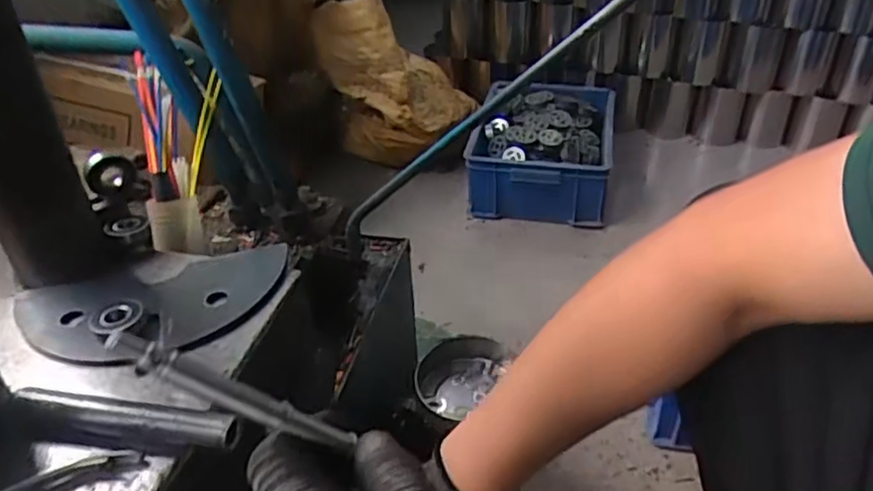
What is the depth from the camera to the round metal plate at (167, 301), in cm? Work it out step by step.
Opposite edges: (20, 330), (287, 269)
Real size across the line of sight ≈ 20.5 cm
Apparent size = √((287 - 20)² + (330 - 269)²) = 274 px
Focal length ≈ 640 px
Distance from the camera = focal length × real size / apparent size = 640 × 20.5 / 274 = 47.9 cm
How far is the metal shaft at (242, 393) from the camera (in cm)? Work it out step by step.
Opposite edges: (107, 340), (355, 444)
Real size across the line of sight ≈ 11.3 cm
Apparent size = √((355 - 107)² + (444 - 340)²) = 269 px
Distance from the camera = focal length × real size / apparent size = 640 × 11.3 / 269 = 26.9 cm
